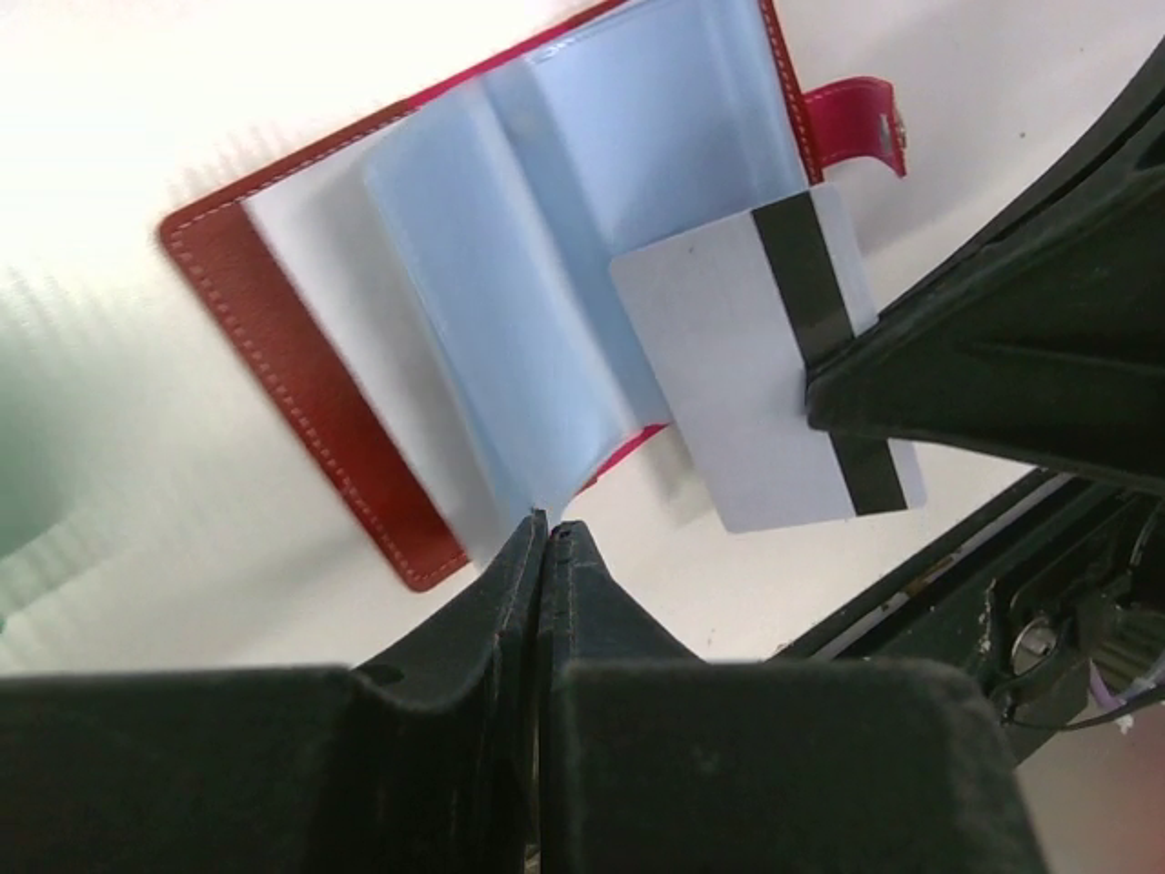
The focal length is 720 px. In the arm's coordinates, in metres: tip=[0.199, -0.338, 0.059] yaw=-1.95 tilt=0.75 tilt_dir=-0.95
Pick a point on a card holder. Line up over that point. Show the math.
Card holder: pixel (406, 277)
Where the gripper would land: (490, 481)
Offset right in the picture ≈ -0.019 m
Offset up in the picture ≈ 0.052 m
Picture right, in the arm's axes = (cos(yaw), sin(yaw)) = (cos(-1.95), sin(-1.95)) = (-0.370, -0.929)
Picture up, in the arm's axes = (-sin(yaw), cos(yaw)) = (0.929, -0.370)
Move = offset right × picture right + offset up × picture up = -0.019 × (-0.370, -0.929) + 0.052 × (0.929, -0.370) = (0.055, -0.002) m
Target = tip + move = (0.199, -0.338) + (0.055, -0.002) = (0.254, -0.340) m
Length of the move = √(0.055² + (-0.002)²) = 0.055 m
Lined up to begin with (within 0.02 m)? 0.055 ≥ 0.02, so no
